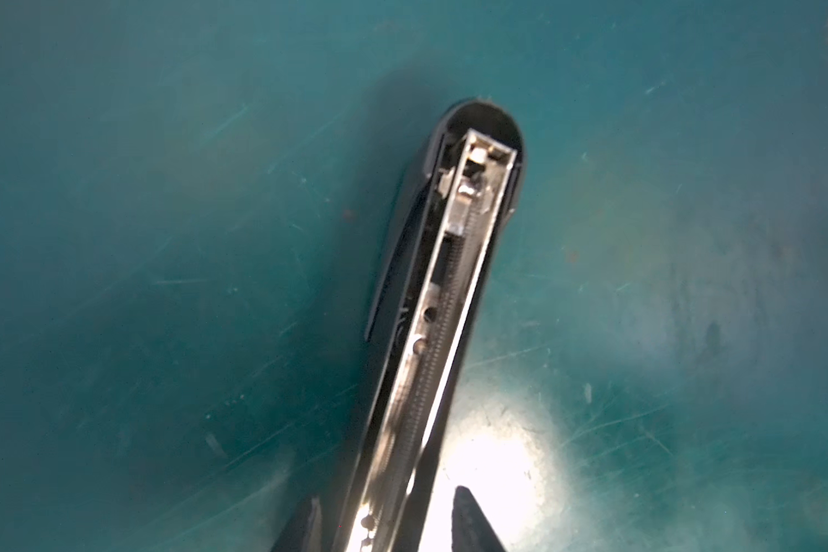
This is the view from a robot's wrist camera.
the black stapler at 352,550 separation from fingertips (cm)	1.4
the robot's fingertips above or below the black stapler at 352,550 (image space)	above
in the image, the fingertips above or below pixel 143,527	above
